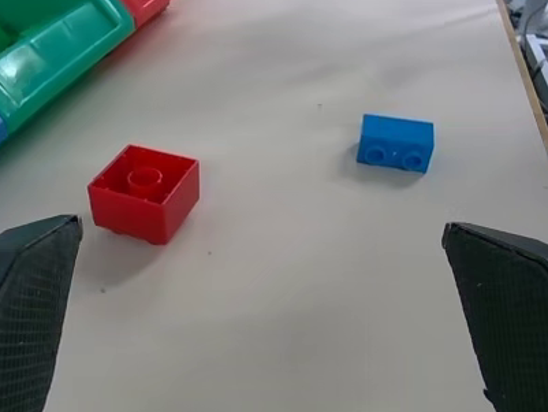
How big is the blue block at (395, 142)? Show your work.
Physical span ≈ 3.0 cm
Endpoints: (361, 137), (431, 148)
Span in the image = √((431 - 361)² + (148 - 137)²) = 71 px
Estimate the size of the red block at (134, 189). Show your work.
Physical span ≈ 3.7 cm
Endpoints: (95, 177), (192, 207)
Span in the image = √((192 - 95)² + (207 - 177)²) = 102 px
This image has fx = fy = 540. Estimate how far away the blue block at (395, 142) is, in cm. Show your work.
Depth = focal length · physical span / span in the image = 540 · 3.0 / 71 = 22.8 cm
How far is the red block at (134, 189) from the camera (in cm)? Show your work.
Depth = focal length · physical span / span in the image = 540 · 3.7 / 102 = 19.6 cm
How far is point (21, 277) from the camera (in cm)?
7.4
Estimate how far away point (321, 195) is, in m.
0.223
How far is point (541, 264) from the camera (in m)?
0.074
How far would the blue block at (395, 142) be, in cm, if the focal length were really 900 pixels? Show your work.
Depth = focal length · physical span / span in the image = 900 · 3.0 / 71 = 38.0 cm
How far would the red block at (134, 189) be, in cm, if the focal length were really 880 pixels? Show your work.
Depth = focal length · physical span / span in the image = 880 · 3.7 / 102 = 31.9 cm
